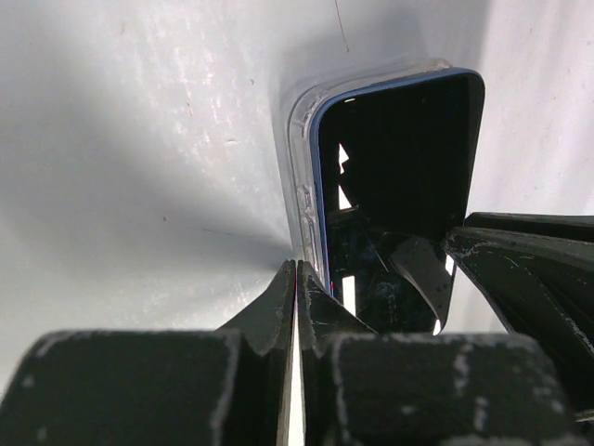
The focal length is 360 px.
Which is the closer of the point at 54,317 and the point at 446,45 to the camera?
the point at 54,317

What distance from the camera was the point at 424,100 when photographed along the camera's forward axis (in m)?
0.122

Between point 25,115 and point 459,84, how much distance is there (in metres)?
0.129

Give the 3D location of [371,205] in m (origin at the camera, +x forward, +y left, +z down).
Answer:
(0.133, -0.026, -0.007)

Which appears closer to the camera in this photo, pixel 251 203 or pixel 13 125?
pixel 13 125

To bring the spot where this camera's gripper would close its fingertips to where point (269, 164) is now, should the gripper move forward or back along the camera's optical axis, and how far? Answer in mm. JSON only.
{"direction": "back", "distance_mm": 27}

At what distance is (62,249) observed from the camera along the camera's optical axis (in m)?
0.100

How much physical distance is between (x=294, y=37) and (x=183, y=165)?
51mm

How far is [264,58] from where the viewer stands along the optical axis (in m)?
0.106

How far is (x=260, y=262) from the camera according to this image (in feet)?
0.456

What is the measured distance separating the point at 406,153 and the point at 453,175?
0.028 m

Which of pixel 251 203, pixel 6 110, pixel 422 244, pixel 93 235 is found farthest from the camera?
pixel 422 244

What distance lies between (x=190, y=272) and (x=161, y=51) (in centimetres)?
6.9

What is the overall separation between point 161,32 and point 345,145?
0.061 m

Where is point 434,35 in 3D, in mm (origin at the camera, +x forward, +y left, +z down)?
(136, -51, -72)

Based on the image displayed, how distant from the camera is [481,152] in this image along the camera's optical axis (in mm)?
184

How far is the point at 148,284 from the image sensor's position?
0.118 metres

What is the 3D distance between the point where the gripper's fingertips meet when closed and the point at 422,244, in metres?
0.055

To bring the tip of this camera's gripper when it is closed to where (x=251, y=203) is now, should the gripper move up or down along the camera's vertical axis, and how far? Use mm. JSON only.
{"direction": "up", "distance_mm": 25}

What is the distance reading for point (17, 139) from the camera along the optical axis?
0.276ft

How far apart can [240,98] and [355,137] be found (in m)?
0.038

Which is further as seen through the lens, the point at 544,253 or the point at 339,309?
the point at 544,253

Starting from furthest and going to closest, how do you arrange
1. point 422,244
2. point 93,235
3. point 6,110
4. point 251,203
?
1. point 422,244
2. point 251,203
3. point 93,235
4. point 6,110

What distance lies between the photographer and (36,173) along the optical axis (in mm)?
89

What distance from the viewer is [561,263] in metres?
0.123

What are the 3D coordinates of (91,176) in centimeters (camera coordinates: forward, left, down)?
(9.6, 5.6, -1.3)

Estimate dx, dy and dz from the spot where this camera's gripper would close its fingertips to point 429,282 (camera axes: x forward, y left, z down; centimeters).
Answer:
(1.3, -6.0, 0.8)
